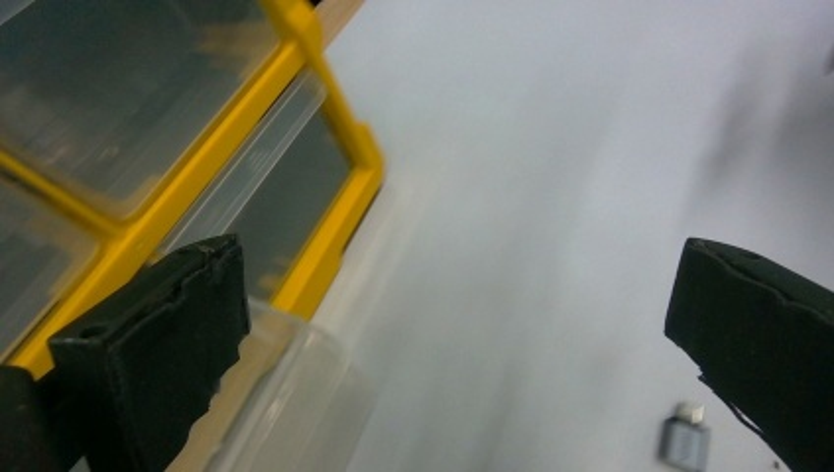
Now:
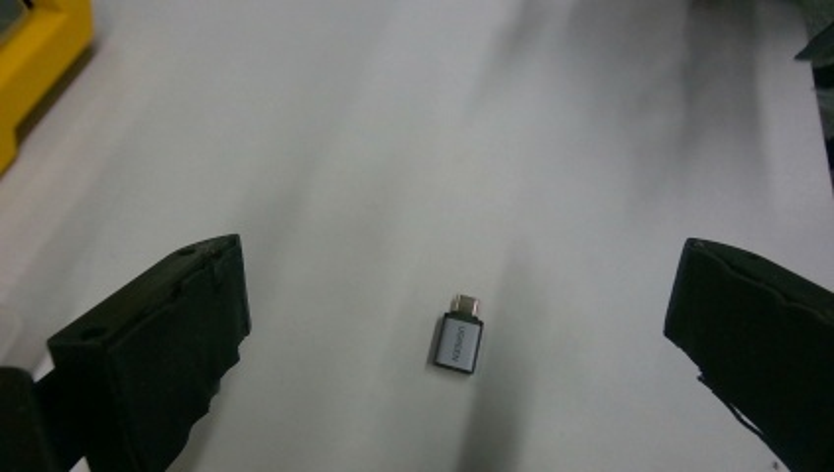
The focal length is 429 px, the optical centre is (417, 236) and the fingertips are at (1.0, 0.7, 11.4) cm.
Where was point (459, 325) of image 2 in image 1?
[682, 431]
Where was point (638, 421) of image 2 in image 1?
out of view
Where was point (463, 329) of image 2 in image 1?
[685, 435]
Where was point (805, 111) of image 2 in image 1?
out of view
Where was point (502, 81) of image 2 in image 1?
[710, 198]
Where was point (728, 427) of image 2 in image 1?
out of view
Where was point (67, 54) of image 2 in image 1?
[370, 195]
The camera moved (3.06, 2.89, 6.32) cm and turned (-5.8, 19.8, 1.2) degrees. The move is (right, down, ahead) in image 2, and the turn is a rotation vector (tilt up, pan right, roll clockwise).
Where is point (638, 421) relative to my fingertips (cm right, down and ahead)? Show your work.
Same point in image 1: out of view, so can't triangulate
Depth by eye ≈ 14.4 cm
Right of the camera = (x - centre x) × depth / focal length = (638 - 417) × 14.4 / 429 = 7.4 cm
Down from the camera = (y - centre y) × depth / focal length = (421 - 236) × 14.4 / 429 = 6.2 cm
Offset = (right, down, depth) - fingertips = (7.4, 6.2, 14.4) - (1.0, 0.7, 11.4) = (6.4, 5.5, 3.0) cm
Between the fingers? no
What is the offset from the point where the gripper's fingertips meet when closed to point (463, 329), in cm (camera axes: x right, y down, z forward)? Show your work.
Same point in image 1: (685, 435)
Lens distortion: too large to triangulate
Depth by eye ≈ 14.9 cm
Right of the camera = (x - centre x) × depth / focal length = (463 - 417) × 14.9 / 429 = 1.6 cm
Down from the camera = (y - centre y) × depth / focal length = (329 - 236) × 14.9 / 429 = 3.2 cm
Offset = (right, down, depth) - fingertips = (1.6, 3.2, 14.9) - (1.0, 0.7, 11.4) = (0.6, 2.5, 3.5) cm
Between the fingers? no
